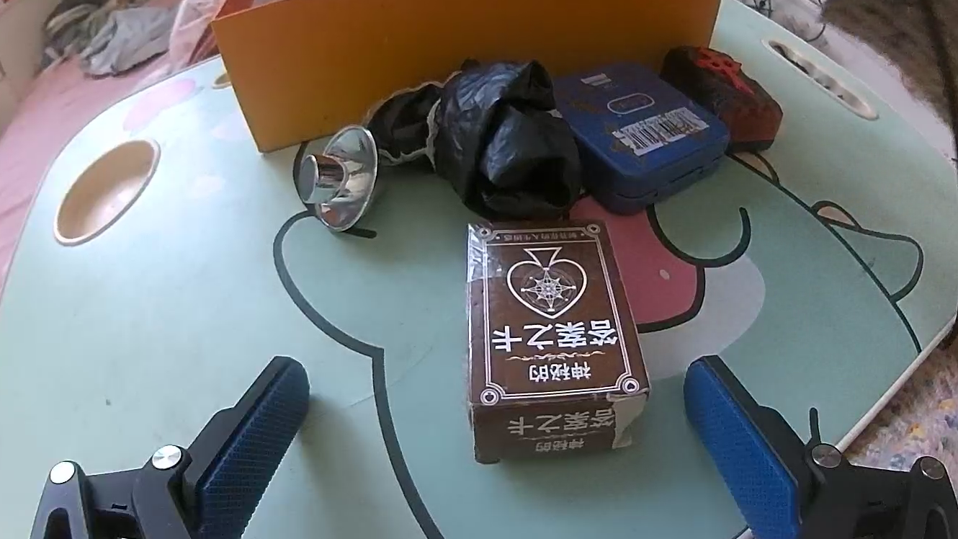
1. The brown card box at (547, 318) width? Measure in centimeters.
Roughly 3.7 centimeters.
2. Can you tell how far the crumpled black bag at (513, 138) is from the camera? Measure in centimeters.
Roughly 12.3 centimeters.
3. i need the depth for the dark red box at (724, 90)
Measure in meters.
Roughly 0.166 meters.
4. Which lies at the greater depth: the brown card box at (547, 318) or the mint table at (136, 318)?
The mint table.
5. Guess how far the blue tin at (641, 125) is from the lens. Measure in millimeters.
Roughly 154 millimeters.
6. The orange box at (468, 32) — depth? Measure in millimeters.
Roughly 166 millimeters.
